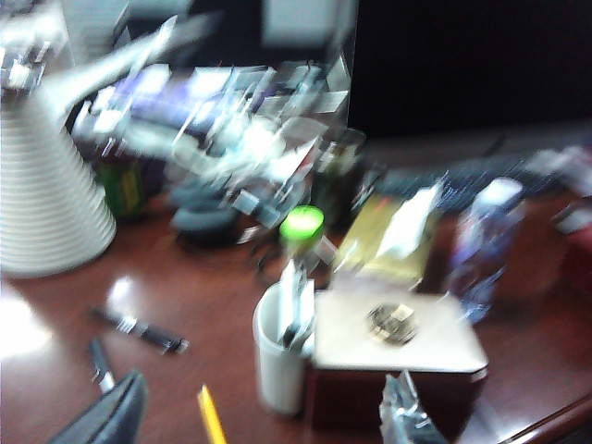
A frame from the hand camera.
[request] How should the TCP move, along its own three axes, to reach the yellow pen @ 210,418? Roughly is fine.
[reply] left: 8 cm, then down: 29 cm, then forward: 18 cm
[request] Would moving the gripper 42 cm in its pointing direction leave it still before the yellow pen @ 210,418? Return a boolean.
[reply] false
